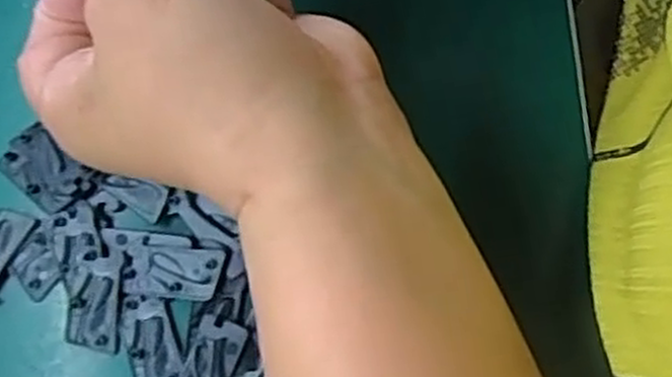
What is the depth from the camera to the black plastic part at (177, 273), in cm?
27.6
